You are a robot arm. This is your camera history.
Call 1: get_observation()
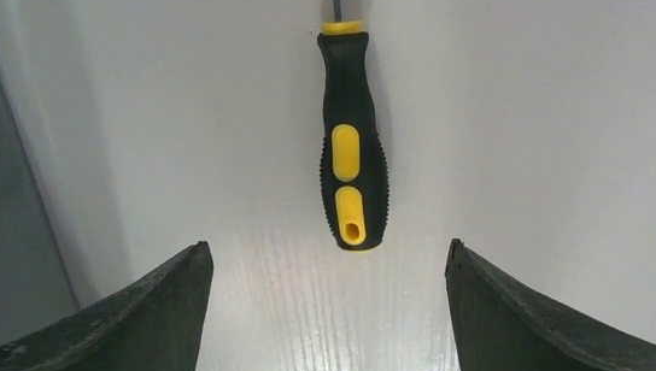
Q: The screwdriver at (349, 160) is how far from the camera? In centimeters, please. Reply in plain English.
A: I'd estimate 21.9 cm.
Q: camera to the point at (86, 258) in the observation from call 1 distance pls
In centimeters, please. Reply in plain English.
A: 28.0 cm or so.
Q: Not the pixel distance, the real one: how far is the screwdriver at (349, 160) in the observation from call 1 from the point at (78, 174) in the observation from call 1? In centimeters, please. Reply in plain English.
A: About 13.9 cm.
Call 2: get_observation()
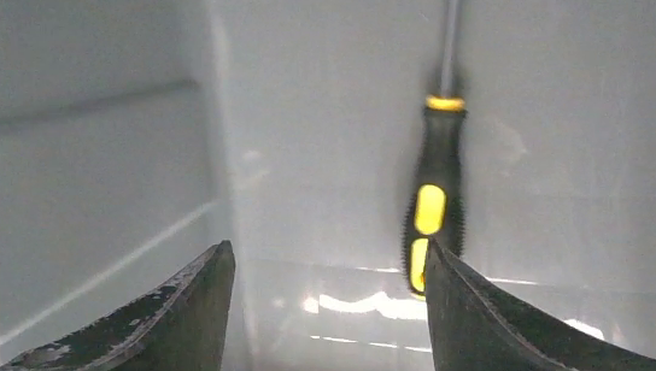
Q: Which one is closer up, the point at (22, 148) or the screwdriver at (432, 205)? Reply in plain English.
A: the point at (22, 148)
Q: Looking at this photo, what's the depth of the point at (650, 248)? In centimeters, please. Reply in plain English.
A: Looks like 25.0 cm.
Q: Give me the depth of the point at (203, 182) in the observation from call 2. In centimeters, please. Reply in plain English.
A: I'd say 29.5 cm.
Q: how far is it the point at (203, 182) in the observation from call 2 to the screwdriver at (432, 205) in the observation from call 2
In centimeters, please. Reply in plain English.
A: roughly 12.9 cm
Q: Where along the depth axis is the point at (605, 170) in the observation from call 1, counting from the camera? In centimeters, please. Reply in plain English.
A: It's roughly 24.1 cm from the lens.
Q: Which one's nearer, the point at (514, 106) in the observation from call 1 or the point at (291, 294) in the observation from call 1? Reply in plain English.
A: That would be the point at (514, 106) in the observation from call 1.
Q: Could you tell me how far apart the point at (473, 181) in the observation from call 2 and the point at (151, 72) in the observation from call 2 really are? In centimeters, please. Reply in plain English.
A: About 16.8 cm, straight-line.
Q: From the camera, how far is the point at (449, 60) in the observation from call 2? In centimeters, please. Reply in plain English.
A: 25.2 cm, roughly.
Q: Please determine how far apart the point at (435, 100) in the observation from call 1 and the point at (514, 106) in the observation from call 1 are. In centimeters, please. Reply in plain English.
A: My estimate is 3.5 cm.
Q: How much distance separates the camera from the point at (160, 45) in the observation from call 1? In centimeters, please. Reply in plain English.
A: It's roughly 23.1 cm from the lens.
